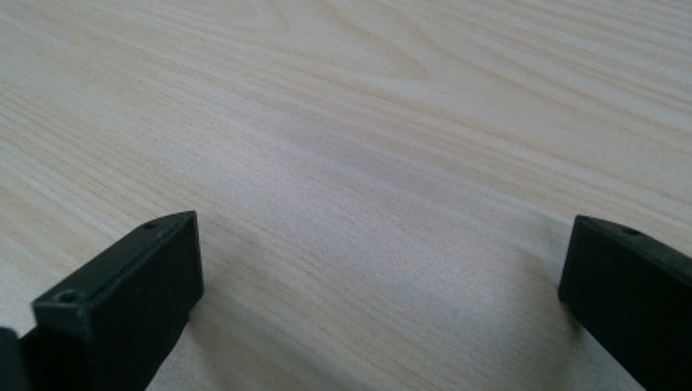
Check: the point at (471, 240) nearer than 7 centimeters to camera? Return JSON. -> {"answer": false}
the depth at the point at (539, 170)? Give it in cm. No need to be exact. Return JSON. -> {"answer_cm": 11}
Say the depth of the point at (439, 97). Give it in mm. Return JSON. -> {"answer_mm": 126}
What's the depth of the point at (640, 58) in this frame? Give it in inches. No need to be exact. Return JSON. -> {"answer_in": 5}
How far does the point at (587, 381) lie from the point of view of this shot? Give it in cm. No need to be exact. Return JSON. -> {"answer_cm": 9}
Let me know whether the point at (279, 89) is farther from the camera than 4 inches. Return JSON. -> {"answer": true}
